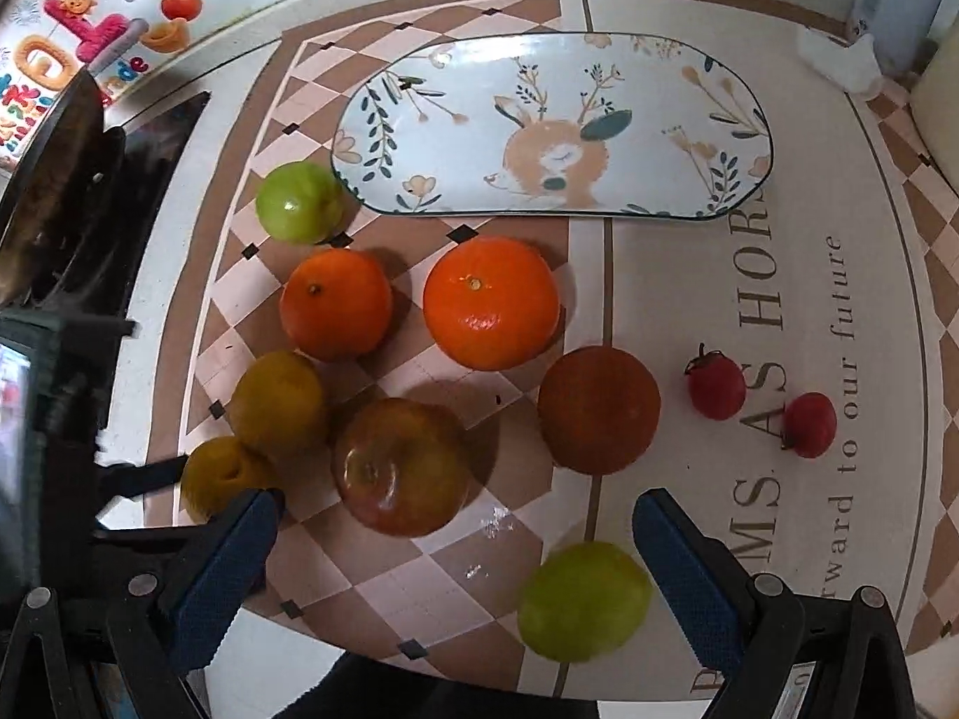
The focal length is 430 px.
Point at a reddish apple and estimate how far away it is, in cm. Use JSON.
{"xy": [401, 465], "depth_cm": 16.0}
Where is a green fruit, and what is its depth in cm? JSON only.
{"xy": [582, 598], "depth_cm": 13.8}
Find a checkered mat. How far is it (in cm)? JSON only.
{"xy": [387, 563], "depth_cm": 19.6}
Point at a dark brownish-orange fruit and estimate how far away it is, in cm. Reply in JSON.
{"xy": [599, 409], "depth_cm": 14.6}
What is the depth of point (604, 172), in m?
0.200
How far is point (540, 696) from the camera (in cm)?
16.3
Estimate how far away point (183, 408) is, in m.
0.259
